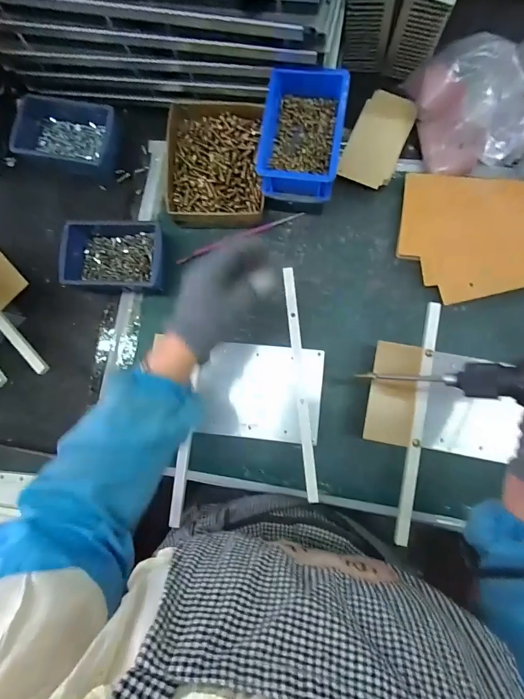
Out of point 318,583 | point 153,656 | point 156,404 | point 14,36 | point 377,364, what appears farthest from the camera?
point 14,36

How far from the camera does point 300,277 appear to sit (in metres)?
0.533

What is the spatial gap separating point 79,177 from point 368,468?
2.031 feet

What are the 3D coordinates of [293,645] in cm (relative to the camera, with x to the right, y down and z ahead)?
(1.7, 16.4, 20.3)

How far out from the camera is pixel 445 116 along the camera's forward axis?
499 millimetres

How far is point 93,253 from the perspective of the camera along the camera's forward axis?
55.7 centimetres

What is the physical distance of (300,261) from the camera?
1.757 feet

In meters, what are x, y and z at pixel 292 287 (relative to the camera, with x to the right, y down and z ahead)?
(0.040, -0.080, 0.471)

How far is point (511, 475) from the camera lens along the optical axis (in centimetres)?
29.4

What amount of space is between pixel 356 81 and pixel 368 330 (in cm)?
40.1

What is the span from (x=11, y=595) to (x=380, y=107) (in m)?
0.678

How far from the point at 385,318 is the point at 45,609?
18.57 inches

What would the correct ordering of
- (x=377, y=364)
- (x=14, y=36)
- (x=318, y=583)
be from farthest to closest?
(x=14, y=36)
(x=377, y=364)
(x=318, y=583)

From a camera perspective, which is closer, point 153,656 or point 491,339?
point 153,656

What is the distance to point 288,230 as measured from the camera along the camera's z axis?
54.5 centimetres

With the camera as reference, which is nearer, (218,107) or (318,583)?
(318,583)

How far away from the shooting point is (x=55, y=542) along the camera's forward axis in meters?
0.270

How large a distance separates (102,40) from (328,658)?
0.713 meters

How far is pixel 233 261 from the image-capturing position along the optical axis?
0.369 meters

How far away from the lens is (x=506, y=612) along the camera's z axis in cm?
29.9

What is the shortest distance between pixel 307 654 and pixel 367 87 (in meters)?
0.706

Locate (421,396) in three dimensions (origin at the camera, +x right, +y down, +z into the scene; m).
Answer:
(0.193, 0.057, 0.442)

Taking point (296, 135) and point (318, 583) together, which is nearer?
point (318, 583)
